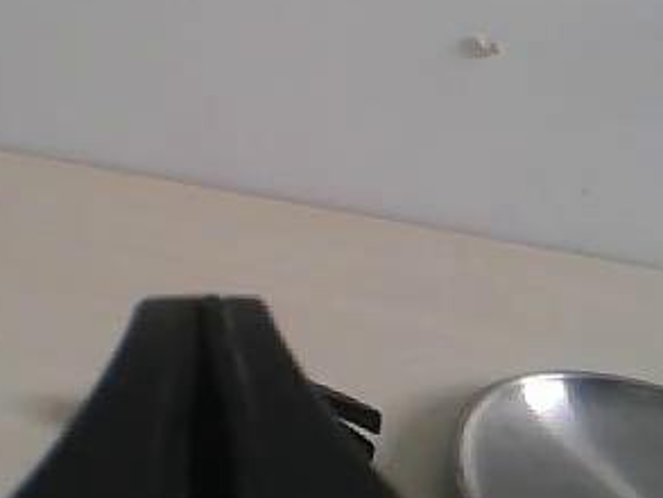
Q1. Does the spot at x=564, y=91 lie beyond 30 cm of the camera?
A1. Yes.

Q2. How far into the scene is the spot at x=474, y=424, counting from the camera? Report lengths in cm. Just the number.
A2. 52.9

Q3. Tell me how far into the scene the spot at x=57, y=182 sits, measured from the camera. Report lengths in cm. Just the number.
A3. 68.2

Q4. What is the Euclidean distance between the spot at x=419, y=105 and the spot at x=564, y=91? Report lengths in cm. Just the number.
A4. 8.6

